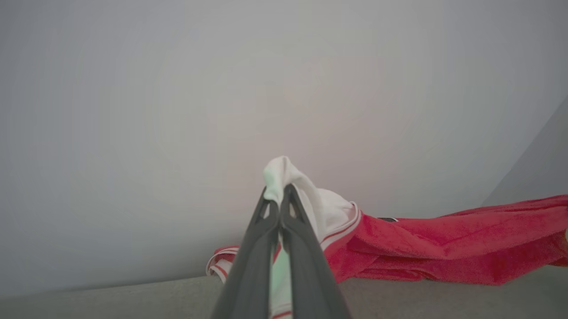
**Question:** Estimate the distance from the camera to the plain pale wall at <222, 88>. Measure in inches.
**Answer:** 9.4

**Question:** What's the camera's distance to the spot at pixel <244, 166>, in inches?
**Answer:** 11.8

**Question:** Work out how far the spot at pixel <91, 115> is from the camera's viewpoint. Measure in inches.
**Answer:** 9.0

